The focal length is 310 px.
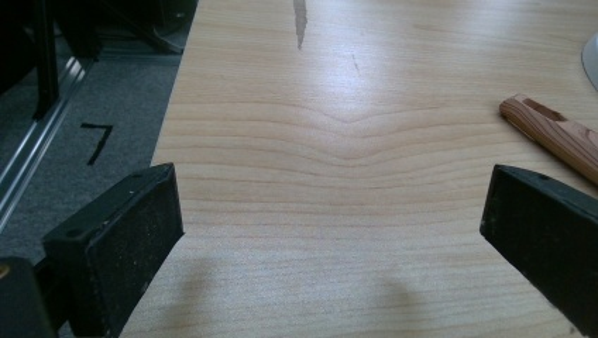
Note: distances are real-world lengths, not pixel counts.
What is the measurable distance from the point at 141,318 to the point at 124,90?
1205 mm

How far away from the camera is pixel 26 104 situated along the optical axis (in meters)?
1.020

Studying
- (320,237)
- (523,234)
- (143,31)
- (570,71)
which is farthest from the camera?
(143,31)

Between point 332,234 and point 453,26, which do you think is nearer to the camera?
point 332,234

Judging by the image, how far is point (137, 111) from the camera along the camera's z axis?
3.427 feet

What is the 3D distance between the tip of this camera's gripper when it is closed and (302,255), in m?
0.027

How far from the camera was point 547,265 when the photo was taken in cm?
6.4

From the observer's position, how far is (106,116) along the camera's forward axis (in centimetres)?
102.2

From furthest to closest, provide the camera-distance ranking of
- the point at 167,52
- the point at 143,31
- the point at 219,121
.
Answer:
the point at 167,52 > the point at 143,31 > the point at 219,121

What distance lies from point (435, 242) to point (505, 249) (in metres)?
0.051

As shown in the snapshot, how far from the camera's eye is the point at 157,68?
3.904 feet

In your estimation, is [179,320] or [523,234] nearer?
[523,234]

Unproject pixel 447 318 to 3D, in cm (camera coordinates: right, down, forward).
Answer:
(5.3, 5.3, 10.8)

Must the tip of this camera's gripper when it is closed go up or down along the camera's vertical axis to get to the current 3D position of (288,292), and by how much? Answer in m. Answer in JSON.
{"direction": "down", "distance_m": 0.036}

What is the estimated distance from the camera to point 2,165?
0.878 m

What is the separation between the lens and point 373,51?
206mm

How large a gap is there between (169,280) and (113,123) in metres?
1.083

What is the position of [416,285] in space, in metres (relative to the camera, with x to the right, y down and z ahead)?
(0.044, 0.043, 0.114)

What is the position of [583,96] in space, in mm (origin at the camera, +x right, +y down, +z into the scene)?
(186, -48, 199)

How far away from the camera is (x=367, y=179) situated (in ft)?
0.463

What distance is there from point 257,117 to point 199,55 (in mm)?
63

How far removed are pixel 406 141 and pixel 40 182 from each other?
3.464 ft

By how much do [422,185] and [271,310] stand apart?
3.43 inches

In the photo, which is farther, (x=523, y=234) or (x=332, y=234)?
(x=332, y=234)

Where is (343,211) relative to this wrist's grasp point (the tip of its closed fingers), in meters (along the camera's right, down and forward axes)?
(0.009, 0.011, 0.016)

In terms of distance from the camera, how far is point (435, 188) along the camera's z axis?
142mm

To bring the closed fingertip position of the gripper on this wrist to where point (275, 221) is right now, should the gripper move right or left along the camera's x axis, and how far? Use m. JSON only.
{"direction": "left", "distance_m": 0.019}
